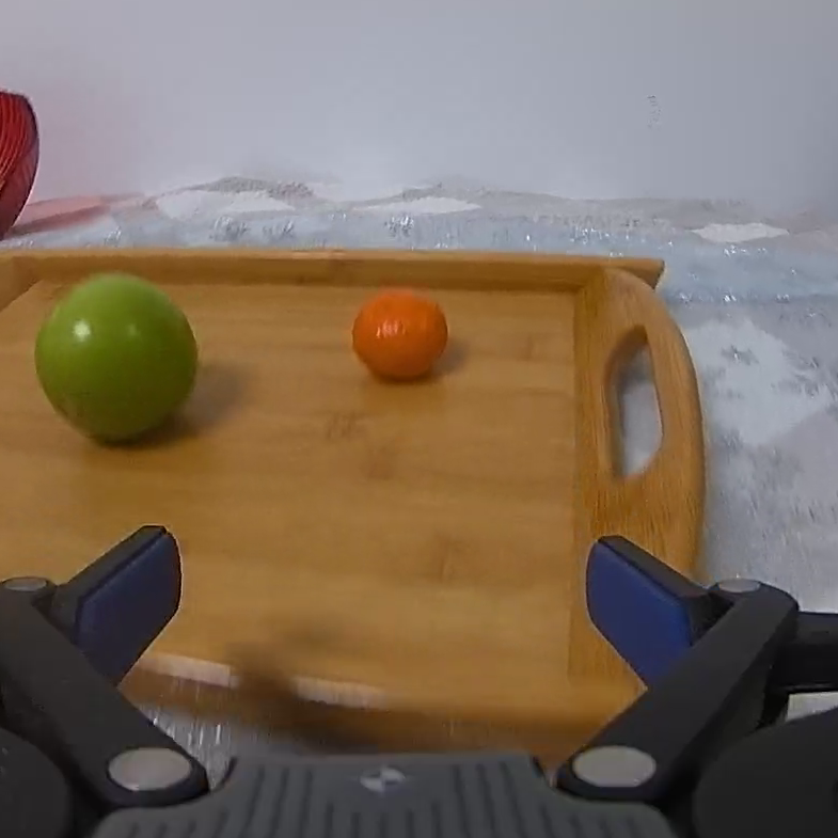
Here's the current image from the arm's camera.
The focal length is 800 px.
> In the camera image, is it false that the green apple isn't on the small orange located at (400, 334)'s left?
yes
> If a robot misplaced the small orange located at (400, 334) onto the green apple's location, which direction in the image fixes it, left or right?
right
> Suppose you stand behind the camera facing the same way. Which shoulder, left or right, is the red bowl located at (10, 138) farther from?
right
